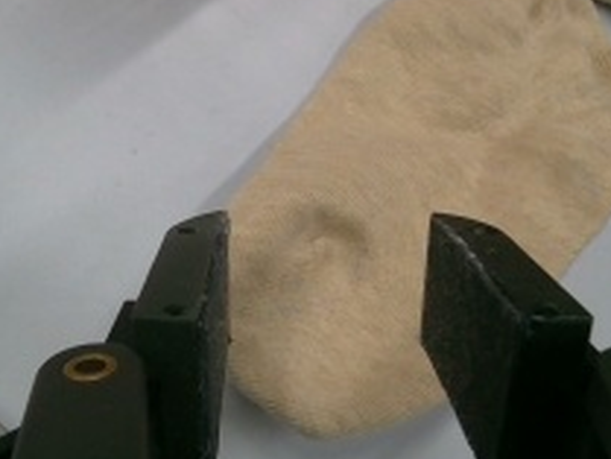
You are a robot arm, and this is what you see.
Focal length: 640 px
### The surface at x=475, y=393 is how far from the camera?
Roughly 8.7 centimetres.

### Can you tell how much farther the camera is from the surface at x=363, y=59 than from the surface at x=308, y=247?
Roughly 3.8 centimetres.

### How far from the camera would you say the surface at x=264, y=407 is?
Roughly 13.1 centimetres.

